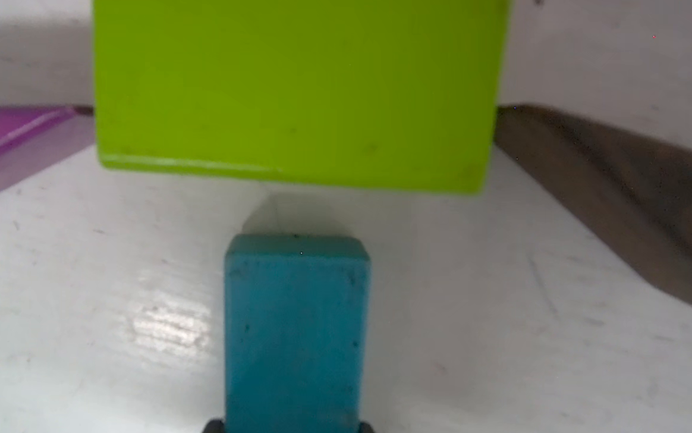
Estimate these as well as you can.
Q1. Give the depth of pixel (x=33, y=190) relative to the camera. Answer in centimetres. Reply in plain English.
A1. The camera sees pixel (x=33, y=190) at a depth of 8.2 centimetres.

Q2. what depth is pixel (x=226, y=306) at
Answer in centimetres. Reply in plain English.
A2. The camera sees pixel (x=226, y=306) at a depth of 7.7 centimetres.

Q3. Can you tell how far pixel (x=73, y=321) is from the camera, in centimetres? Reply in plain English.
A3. The distance from the camera to pixel (x=73, y=321) is 9.1 centimetres.

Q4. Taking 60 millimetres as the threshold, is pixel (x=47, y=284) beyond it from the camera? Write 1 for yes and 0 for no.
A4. 1

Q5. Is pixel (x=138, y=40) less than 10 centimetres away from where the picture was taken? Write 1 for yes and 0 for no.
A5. 1

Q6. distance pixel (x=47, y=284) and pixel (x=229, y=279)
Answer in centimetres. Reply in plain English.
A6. The vector from pixel (x=47, y=284) to pixel (x=229, y=279) has a length of 5.2 centimetres.

